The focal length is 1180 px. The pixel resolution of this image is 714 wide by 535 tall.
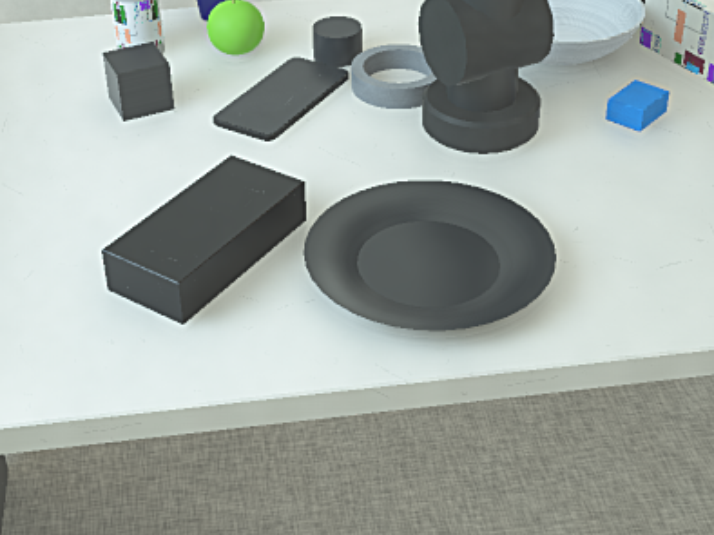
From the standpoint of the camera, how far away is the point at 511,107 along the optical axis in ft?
3.764

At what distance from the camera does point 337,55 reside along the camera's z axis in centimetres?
128.3

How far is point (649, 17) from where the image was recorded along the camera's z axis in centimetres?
129.6

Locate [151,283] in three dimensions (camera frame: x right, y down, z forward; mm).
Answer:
(-165, 13, 942)

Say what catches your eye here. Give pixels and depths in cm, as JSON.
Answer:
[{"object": "bottle", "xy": [135, 0], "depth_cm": 126.3}, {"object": "block", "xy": [636, 106], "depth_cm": 116.6}, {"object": "cylinder", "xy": [337, 40], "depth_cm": 127.3}, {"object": "plate", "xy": [430, 254], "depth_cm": 101.2}]

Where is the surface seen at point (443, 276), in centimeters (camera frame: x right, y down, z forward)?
(7.1, 0.7, 98.9)

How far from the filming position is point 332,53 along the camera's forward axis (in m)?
1.282

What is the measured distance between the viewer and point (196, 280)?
3.087 feet

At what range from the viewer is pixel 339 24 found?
1297mm

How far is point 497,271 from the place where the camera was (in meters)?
0.994

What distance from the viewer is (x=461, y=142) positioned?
44.87 inches
